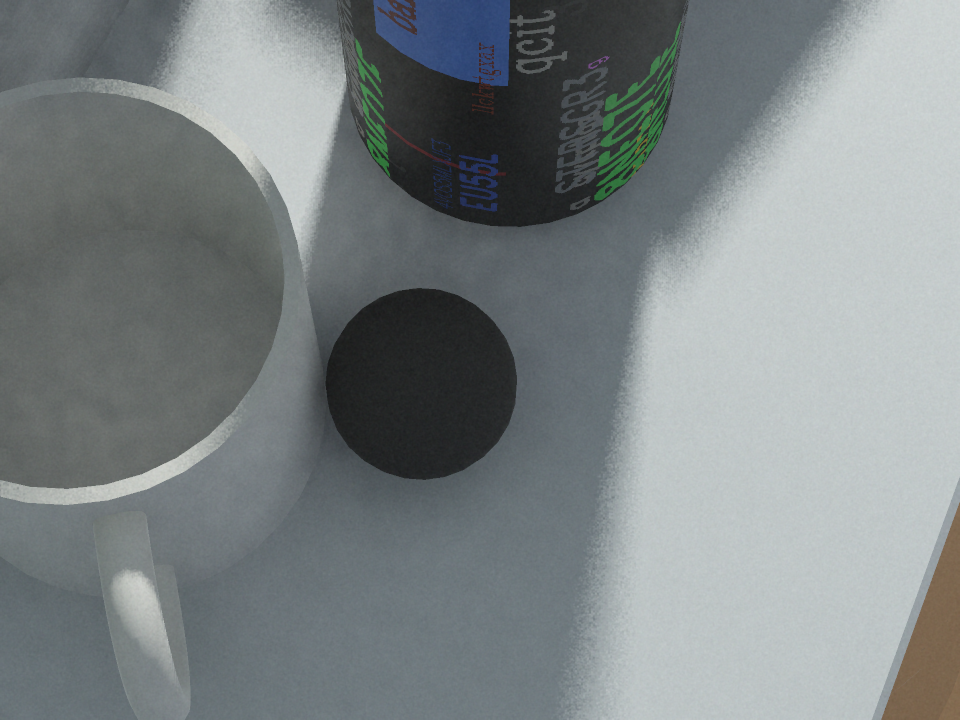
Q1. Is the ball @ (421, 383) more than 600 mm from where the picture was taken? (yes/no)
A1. no

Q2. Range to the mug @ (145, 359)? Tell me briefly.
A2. The camera is separated from the mug @ (145, 359) by 510 mm.

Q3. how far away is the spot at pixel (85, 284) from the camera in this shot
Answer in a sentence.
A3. Along the camera's viewing axis, the spot at pixel (85, 284) is 516 mm out.

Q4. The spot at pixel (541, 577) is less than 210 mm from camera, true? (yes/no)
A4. no

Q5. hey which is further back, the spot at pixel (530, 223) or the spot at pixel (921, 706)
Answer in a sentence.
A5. Between the spot at pixel (530, 223) and the spot at pixel (921, 706), the object deeper in the scene is the spot at pixel (921, 706).

